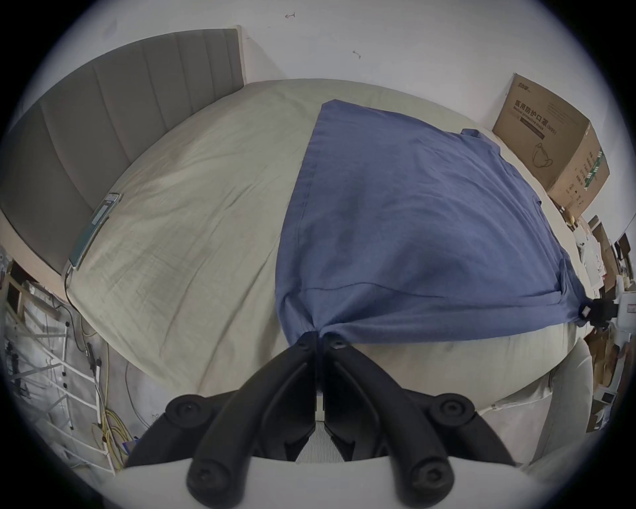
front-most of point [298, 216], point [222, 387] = point [222, 387]
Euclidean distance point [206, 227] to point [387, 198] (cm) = 19.9
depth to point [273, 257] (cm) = 15.8
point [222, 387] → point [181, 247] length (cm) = 13.8
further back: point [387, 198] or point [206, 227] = point [387, 198]
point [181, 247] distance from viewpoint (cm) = 16.0
